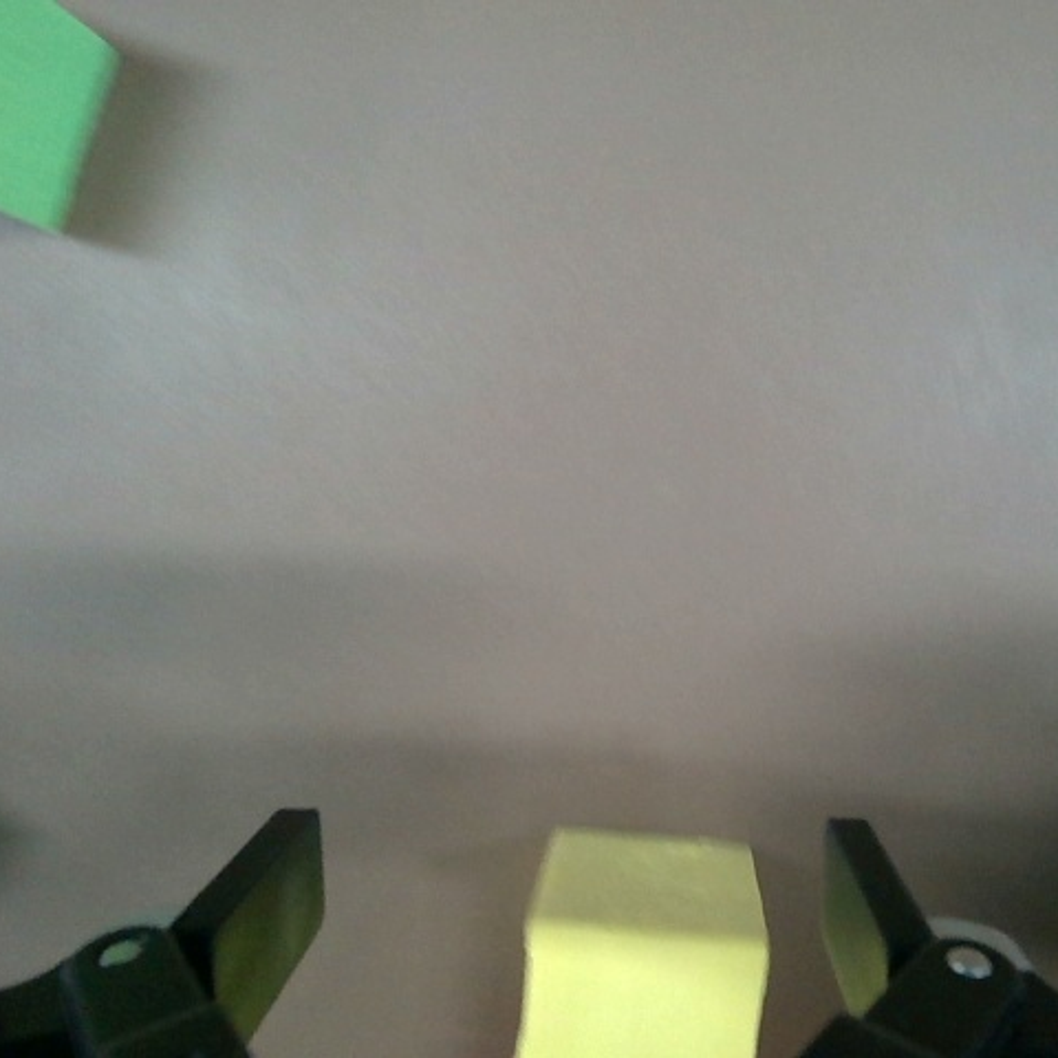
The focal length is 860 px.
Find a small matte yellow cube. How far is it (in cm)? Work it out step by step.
Pixel: (646, 944)
Opposite edges: (526, 942), (767, 959)
Apparent size = sqrt((767 - 526)^2 + (959 - 942)^2) = 242 px
Actual size: about 6.0 cm
Distance = focal length * actual size / apparent size = 860 * 6.0 / 242 = 21.3 cm
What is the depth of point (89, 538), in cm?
27.1
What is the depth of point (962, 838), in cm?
26.4
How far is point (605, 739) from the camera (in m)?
0.267
